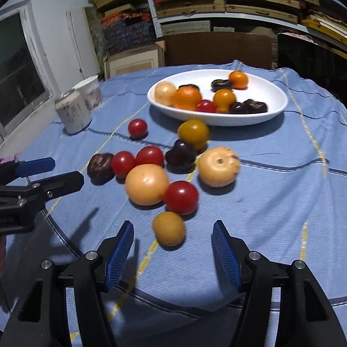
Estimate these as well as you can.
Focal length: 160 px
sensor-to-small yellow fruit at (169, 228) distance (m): 0.12
